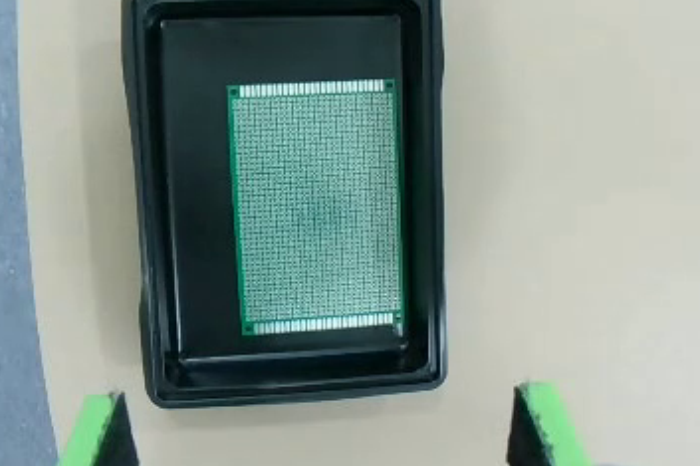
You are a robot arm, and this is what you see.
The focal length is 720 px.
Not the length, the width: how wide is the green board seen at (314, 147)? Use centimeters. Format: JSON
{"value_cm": 7.8}

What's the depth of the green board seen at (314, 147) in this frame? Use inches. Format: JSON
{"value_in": 13.2}

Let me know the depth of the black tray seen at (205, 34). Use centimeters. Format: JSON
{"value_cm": 32.4}

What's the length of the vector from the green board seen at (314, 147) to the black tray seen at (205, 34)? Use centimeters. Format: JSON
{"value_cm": 7.3}

